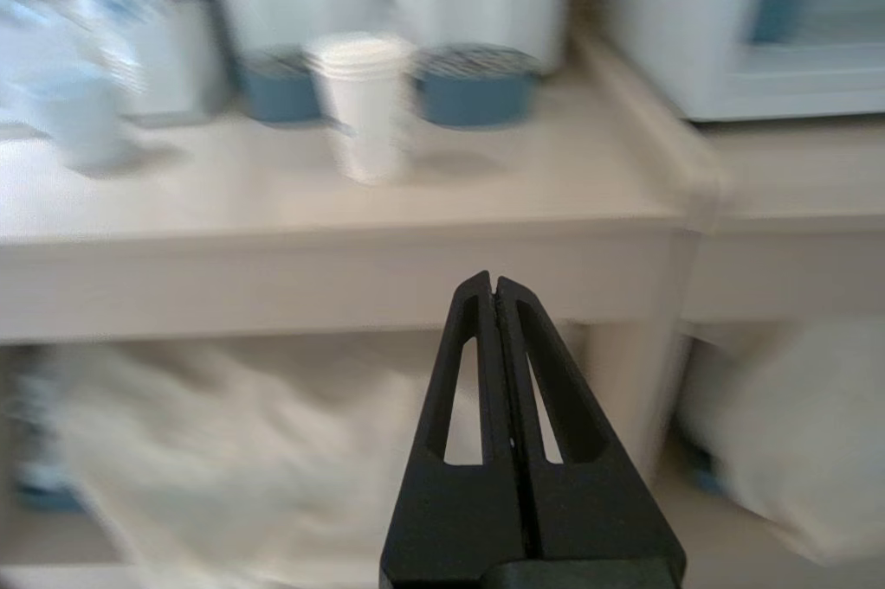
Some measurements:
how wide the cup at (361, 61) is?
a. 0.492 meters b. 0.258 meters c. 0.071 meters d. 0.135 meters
c
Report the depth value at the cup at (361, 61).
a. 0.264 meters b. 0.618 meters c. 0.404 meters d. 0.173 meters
c
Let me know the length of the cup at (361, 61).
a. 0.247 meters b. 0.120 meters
b
